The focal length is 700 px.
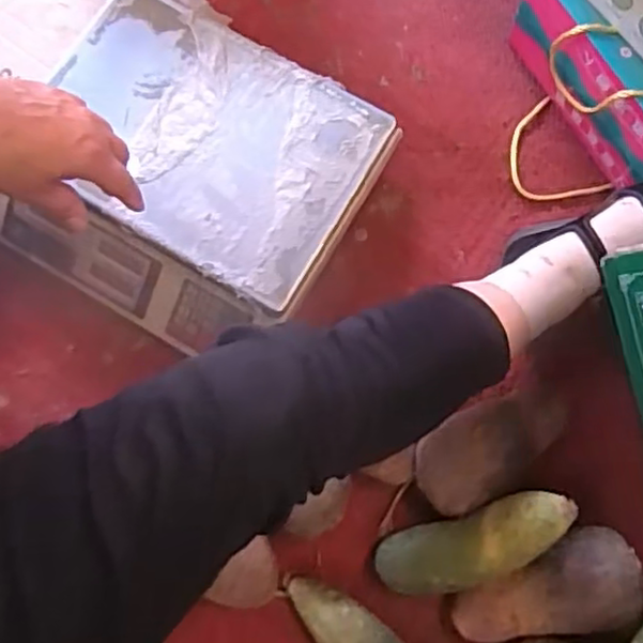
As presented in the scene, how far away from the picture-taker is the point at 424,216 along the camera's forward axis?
0.78 m

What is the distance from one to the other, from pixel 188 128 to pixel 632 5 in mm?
457

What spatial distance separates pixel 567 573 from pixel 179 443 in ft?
1.34

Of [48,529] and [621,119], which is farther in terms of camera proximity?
[621,119]

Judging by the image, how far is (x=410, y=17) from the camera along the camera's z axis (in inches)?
31.74

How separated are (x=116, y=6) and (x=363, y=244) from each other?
371 millimetres

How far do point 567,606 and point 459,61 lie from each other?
1.864 feet

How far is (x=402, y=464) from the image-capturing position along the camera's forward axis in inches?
27.45

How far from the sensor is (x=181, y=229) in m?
0.68

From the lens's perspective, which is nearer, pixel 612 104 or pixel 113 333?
pixel 612 104

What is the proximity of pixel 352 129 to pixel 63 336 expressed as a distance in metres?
0.37

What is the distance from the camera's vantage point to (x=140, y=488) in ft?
1.38

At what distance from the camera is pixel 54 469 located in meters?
0.47

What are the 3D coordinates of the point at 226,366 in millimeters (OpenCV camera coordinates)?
(-58, 23, 460)

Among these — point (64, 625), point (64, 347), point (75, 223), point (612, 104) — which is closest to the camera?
point (64, 625)

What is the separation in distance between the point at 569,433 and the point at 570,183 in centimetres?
27.3

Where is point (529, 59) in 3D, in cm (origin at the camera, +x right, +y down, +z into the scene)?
(25.5, -32.1, 79.5)

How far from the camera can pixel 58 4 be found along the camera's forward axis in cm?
81.7

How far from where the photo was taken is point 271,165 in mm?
681

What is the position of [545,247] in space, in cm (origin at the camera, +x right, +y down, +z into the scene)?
(21.6, -7.4, 65.8)

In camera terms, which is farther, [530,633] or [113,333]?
[113,333]

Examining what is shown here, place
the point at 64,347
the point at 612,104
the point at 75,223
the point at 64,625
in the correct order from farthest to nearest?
the point at 64,347 > the point at 612,104 > the point at 75,223 > the point at 64,625

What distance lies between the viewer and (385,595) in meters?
0.74
